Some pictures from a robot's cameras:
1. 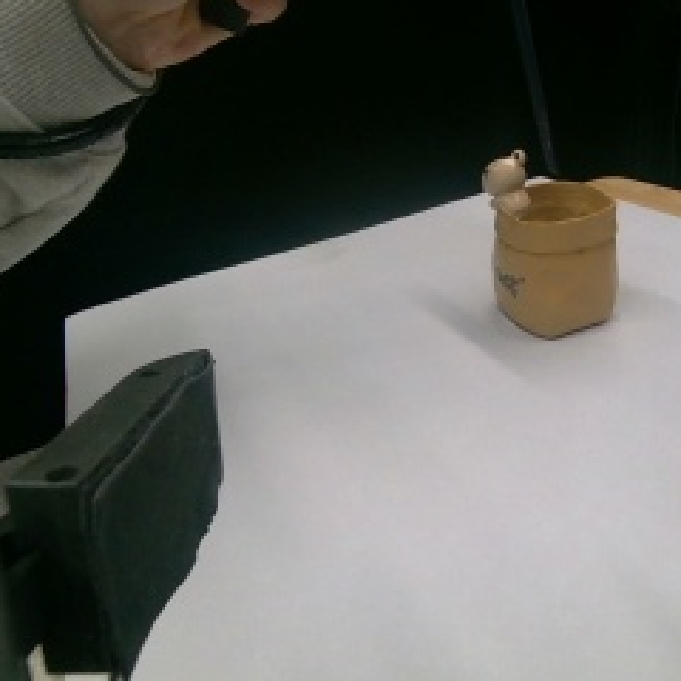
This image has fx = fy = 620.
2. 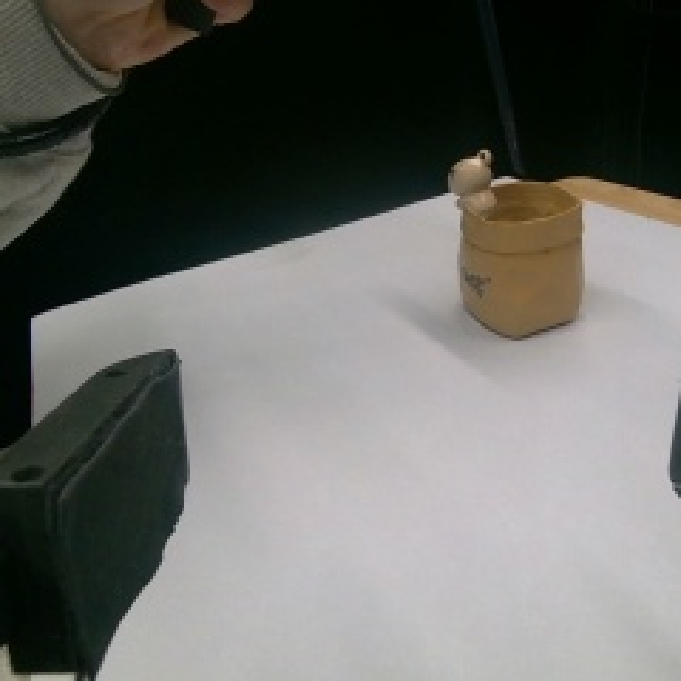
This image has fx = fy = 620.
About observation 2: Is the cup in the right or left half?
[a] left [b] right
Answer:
b
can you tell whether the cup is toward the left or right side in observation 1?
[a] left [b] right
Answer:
b
